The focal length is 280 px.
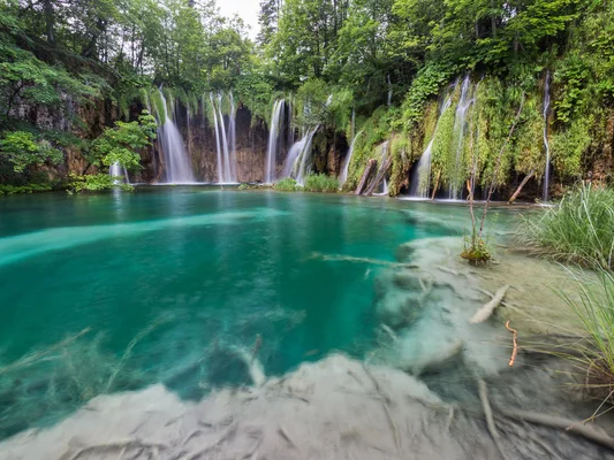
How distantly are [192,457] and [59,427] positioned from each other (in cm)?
76

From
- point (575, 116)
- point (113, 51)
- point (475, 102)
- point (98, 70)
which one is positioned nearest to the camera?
point (575, 116)

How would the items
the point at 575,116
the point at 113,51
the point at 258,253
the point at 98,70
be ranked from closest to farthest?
the point at 258,253 → the point at 575,116 → the point at 98,70 → the point at 113,51

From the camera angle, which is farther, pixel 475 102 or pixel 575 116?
pixel 475 102

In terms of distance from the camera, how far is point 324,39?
20.8 meters

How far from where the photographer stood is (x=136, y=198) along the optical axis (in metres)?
12.5

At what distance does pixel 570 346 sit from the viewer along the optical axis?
183 centimetres

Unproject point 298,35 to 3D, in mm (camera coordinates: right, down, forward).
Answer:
(-587, -14040, 20424)

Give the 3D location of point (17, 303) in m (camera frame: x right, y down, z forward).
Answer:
(-2.97, 0.75, 2.90)

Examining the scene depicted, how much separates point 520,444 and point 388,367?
733 millimetres

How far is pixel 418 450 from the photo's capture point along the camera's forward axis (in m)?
1.27

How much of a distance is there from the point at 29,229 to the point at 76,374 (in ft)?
21.2

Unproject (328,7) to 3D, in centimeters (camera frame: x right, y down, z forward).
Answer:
(153, -1561, 1990)

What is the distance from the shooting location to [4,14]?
437 inches

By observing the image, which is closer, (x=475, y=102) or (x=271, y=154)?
(x=475, y=102)

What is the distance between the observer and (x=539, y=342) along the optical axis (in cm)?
195

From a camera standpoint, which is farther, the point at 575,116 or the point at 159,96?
the point at 159,96

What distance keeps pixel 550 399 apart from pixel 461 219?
253 inches

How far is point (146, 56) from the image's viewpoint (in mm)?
24893

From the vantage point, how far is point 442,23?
1123 centimetres

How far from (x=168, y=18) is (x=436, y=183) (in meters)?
26.6

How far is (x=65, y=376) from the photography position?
182cm

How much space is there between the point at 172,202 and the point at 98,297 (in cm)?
885
